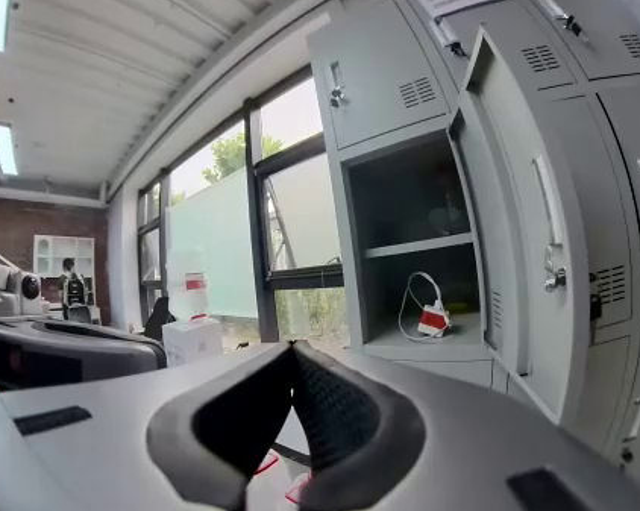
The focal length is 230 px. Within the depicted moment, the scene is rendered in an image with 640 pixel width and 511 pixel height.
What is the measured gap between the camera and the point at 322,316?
1531 millimetres

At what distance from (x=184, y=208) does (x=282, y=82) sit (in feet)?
5.465

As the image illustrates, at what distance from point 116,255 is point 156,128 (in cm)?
215.6

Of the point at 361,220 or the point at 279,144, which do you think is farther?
the point at 279,144

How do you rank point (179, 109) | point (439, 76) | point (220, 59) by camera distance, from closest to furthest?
point (439, 76) → point (220, 59) → point (179, 109)

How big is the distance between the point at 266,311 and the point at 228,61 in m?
1.907

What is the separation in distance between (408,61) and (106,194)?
4634 millimetres

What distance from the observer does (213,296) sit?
199.8 cm

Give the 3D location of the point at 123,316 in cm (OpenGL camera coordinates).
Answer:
(-279.2, -96.2, -262.0)

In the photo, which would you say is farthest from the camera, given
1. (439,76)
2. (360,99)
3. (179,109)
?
(179,109)

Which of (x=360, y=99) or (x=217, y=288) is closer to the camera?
(x=360, y=99)

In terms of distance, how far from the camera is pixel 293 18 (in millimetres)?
1039

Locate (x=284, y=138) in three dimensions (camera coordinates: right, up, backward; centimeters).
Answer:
(-26.0, 87.9, -157.1)

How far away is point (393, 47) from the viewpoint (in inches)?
16.37

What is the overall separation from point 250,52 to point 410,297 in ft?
6.163

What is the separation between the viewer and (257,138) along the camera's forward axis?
5.332ft

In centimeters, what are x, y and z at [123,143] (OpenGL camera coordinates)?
(-249.3, 138.3, -209.0)

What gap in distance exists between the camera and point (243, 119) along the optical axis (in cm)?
164.9

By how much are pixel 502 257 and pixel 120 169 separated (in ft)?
13.376

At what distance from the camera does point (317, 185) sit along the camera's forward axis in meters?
1.471

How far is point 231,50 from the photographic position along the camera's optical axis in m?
1.210

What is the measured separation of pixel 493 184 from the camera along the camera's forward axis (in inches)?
10.47
